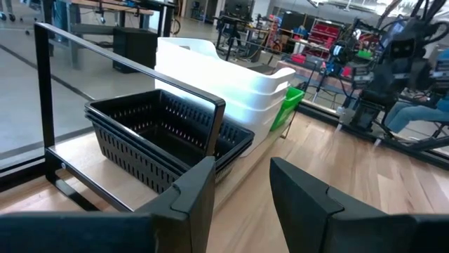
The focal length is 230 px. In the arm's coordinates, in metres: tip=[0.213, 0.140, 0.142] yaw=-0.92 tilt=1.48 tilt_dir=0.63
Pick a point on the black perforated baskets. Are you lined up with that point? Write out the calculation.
Black perforated baskets: at (161, 137)
Going straight down, the gripper lands: below the picture
Error right in the picture ≈ -0.081 m
Error up in the picture ≈ 0.191 m
Picture right, in the arm's axes = (cos(yaw), sin(yaw)) = (cos(-0.92), sin(-0.92)) = (0.606, -0.796)
Picture up, in the arm's axes = (-sin(yaw), cos(yaw)) = (0.796, 0.606)
Move = error right × picture right + error up × picture up = -0.081 × (0.606, -0.796) + 0.191 × (0.796, 0.606) = (0.103, 0.180) m
Target = tip + move = (0.213, 0.140) + (0.103, 0.180) = (0.316, 0.320) m
Distance to move = √(0.103² + 0.180²) = 0.207 m
Lined up (within 0.02 m)? 0.207 ≥ 0.02, so no
